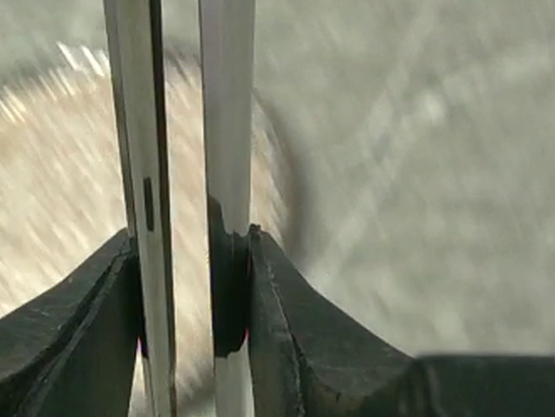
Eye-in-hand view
Ignoring sideways offset, the speckled grey round plate at <7, 197> is ahead of the fingertips along the gripper's axis by 7.3 inches.
To line up with the speckled grey round plate at <7, 197>, the gripper must shift left.
